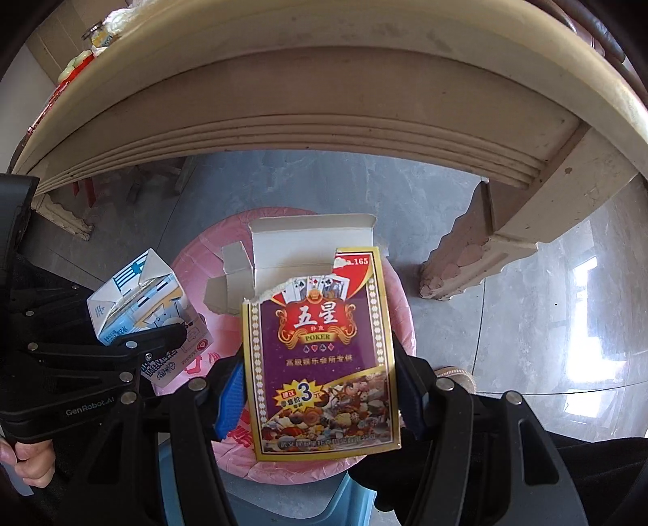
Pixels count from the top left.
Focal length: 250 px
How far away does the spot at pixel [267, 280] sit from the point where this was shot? 0.111 m
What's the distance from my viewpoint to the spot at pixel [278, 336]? 0.093 m
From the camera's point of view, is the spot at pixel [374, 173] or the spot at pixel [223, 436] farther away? the spot at pixel [374, 173]
